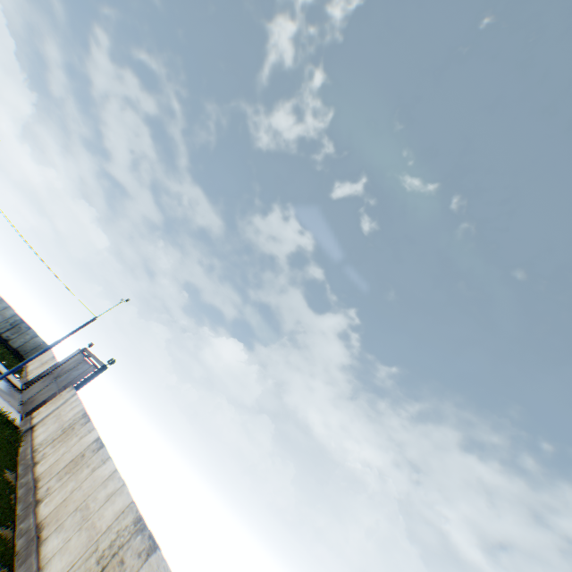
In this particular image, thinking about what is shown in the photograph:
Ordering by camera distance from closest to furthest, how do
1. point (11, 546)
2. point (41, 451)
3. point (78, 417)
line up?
1. point (11, 546)
2. point (41, 451)
3. point (78, 417)

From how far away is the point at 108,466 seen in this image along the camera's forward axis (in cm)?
1212

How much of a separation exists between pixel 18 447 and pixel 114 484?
35.3 feet

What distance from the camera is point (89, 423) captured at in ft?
52.8

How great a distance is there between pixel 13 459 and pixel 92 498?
29.5 ft

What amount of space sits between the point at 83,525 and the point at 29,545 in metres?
2.27

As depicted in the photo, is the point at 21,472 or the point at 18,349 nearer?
the point at 21,472

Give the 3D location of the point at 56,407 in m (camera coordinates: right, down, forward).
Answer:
(-16.07, 8.55, 20.05)

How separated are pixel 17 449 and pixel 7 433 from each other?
41.8 inches

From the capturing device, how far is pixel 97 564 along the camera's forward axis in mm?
8500

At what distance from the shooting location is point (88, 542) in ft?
30.6

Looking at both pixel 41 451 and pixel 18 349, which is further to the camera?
pixel 18 349

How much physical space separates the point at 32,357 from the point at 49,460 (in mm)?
8448

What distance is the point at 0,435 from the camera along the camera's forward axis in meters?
16.0

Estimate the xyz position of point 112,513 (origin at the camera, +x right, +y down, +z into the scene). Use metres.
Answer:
(-6.02, 7.88, 9.91)

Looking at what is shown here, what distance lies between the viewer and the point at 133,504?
984cm

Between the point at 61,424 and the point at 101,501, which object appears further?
the point at 61,424

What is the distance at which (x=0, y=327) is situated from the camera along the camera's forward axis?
3625 centimetres

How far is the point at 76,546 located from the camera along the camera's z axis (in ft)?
30.8

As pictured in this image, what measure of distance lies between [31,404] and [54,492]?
1556cm

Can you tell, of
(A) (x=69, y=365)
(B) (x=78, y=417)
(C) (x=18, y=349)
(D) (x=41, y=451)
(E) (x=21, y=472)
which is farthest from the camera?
(C) (x=18, y=349)

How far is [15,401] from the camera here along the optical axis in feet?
79.0

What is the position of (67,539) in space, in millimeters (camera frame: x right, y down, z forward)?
(-7479, 8672, 9789)
